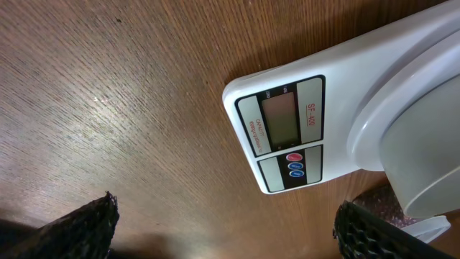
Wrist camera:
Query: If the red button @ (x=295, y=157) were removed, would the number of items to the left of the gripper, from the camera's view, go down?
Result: no
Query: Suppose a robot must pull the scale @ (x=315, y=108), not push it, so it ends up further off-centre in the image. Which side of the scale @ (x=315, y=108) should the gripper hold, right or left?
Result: right
